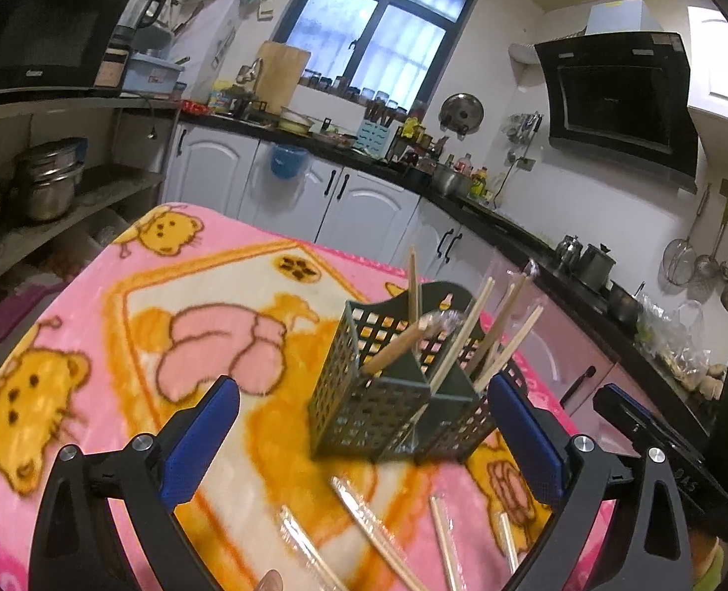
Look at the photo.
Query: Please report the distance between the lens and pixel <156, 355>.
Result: Approx. 25.1 centimetres.
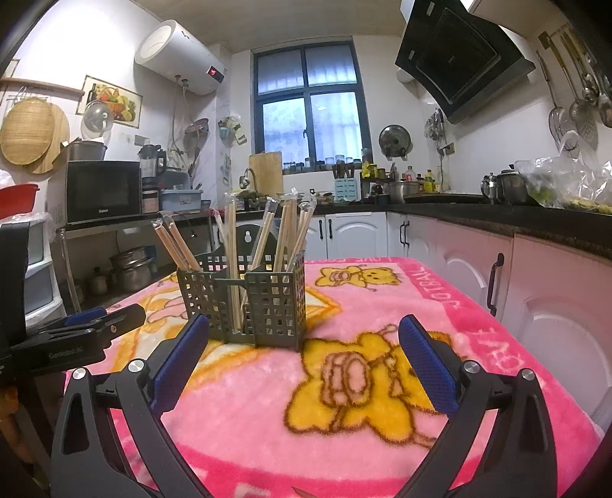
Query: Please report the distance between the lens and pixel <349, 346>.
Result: Approx. 28.8 centimetres.
